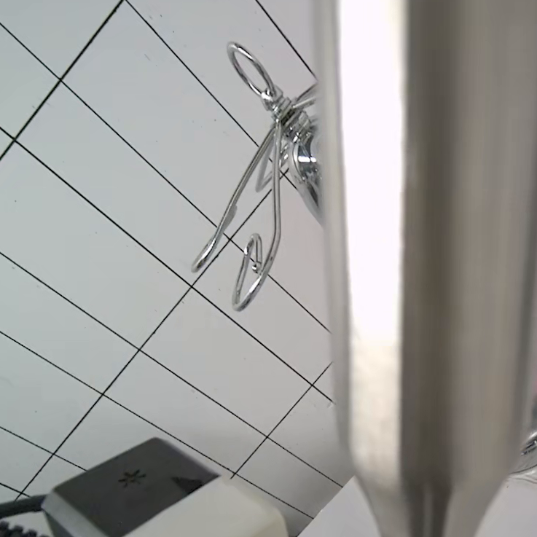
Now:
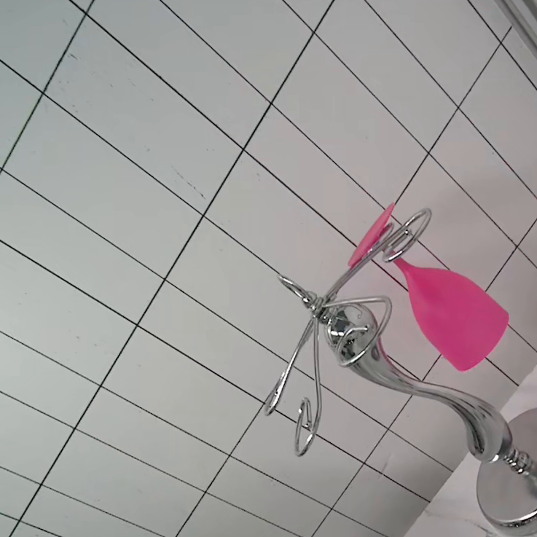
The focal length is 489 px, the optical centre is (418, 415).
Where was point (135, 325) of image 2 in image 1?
[12, 139]
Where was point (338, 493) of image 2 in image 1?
[277, 418]
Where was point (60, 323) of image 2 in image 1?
out of view
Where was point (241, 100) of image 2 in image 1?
out of view
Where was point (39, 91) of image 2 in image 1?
out of view
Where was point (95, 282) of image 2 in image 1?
out of view
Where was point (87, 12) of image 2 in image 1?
out of view
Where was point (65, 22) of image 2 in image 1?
out of view
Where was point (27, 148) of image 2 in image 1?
out of view
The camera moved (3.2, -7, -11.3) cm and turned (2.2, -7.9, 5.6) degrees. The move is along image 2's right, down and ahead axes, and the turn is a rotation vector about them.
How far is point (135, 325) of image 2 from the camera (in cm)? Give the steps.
In image 1: (12, 139)
Lens distortion: small, but non-square pixels can throw off triangulation
Depth ≈ 57.3 cm
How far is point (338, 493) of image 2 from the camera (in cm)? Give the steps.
In image 1: (277, 418)
Lens distortion: small, but non-square pixels can throw off triangulation
Depth ≈ 73.2 cm
